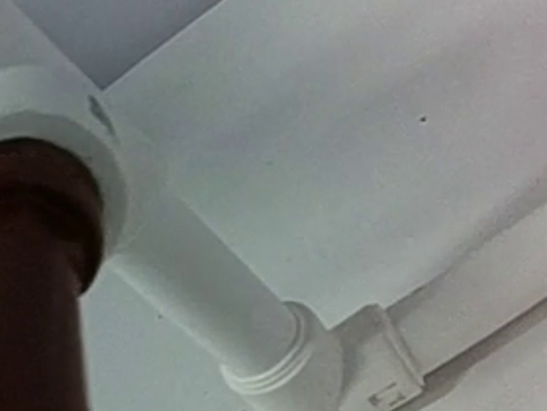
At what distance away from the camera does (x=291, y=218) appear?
12.78 inches

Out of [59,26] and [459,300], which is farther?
[59,26]

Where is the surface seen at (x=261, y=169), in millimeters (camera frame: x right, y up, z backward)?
(-6, 20, -371)

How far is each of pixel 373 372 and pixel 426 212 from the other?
0.297 ft

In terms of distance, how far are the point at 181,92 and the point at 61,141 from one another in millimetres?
402

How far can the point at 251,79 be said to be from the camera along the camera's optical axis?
0.456 metres

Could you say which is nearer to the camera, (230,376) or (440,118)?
(230,376)

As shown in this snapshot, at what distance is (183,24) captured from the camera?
0.630m

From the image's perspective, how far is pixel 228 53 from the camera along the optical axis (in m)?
0.512

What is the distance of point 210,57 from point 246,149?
0.518 feet

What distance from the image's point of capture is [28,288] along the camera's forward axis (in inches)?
3.42

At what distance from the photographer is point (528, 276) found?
8.21 inches

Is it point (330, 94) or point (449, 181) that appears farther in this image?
point (330, 94)

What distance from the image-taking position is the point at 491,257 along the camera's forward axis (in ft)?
0.688

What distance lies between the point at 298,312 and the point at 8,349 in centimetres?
13.2

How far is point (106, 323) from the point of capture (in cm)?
34.8

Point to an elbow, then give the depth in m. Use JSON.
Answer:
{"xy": [334, 376], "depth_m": 0.207}

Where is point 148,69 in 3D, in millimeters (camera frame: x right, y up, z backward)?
(-111, 123, -591)

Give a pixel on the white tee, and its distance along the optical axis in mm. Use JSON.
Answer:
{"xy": [20, 132], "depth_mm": 111}

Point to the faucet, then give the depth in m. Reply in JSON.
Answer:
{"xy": [12, 398], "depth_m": 0.071}
